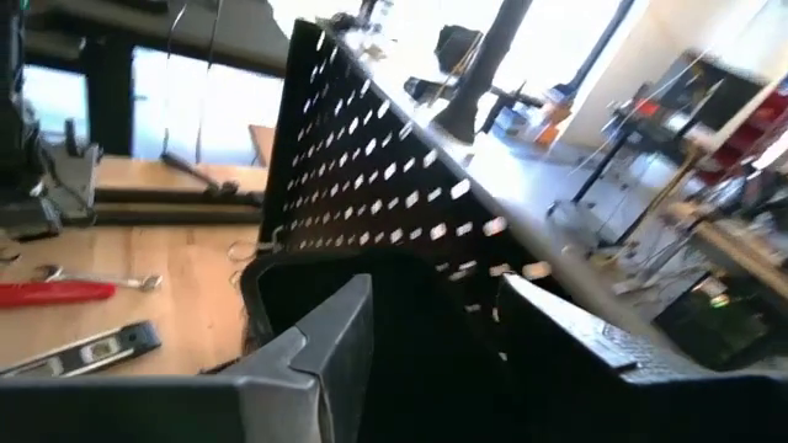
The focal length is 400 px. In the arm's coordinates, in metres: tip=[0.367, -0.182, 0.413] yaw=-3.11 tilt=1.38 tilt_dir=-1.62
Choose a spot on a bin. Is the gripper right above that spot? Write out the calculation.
Bin: pixel (419, 321)
Going straight down, the gripper lands: below the image
Gap right in the image: about 0.016 m
Gap up in the image: about 0.034 m
Image right, in the arm's axes = (cos(yaw), sin(yaw)) = (cos(-3.11), sin(-3.11)) = (-1.000, -0.032)
Image up, in the arm's axes = (-sin(yaw), cos(yaw)) = (0.032, -1.000)
Move = gap right * image right + gap up * image up = 0.016 * (-1.000, -0.032) + 0.034 * (0.032, -1.000) = (-0.015, -0.035) m
New position = tip + move = (0.367, -0.182) + (-0.015, -0.035) = (0.352, -0.217) m
Distance to move = sqrt((-0.015)^2 + (-0.035)^2) = 0.038 m
Lined up (within 0.02 m)? 0.038 >= 0.02, so no
